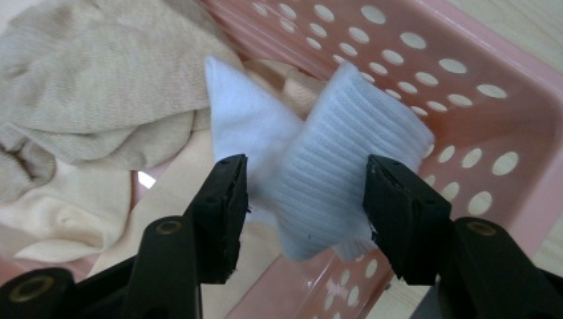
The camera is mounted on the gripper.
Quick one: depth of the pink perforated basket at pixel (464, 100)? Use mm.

105

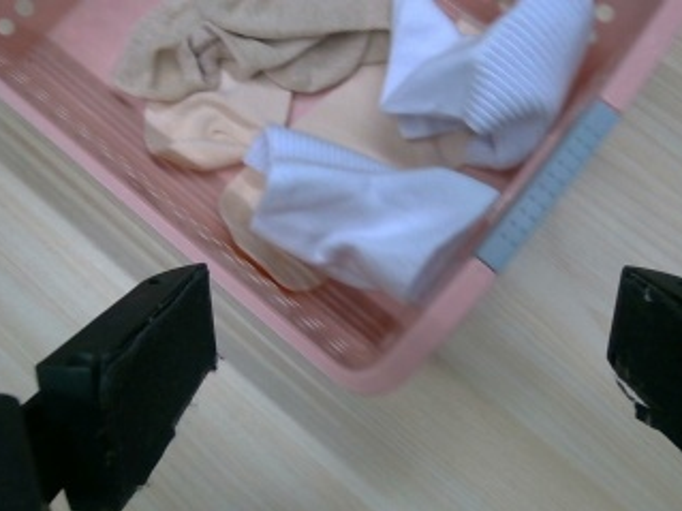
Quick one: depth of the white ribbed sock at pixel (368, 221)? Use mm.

205

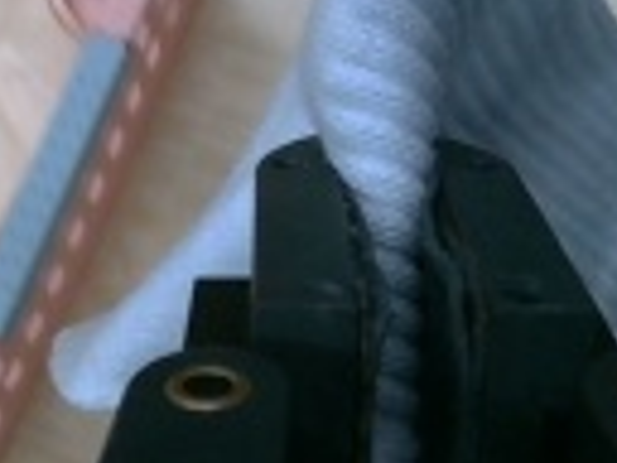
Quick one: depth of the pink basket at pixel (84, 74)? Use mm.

257

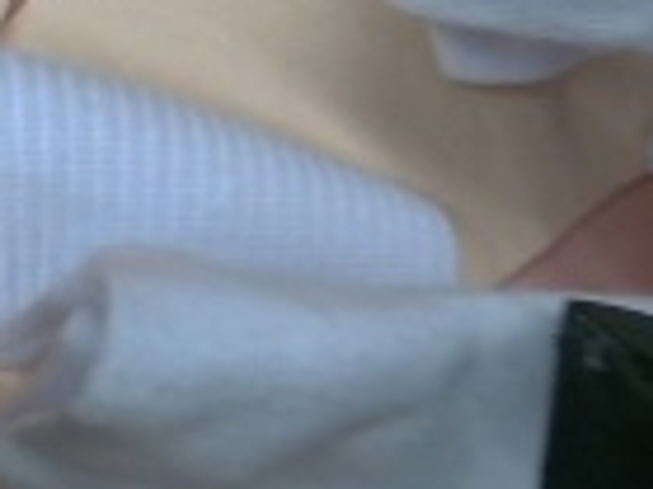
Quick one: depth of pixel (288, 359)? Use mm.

95

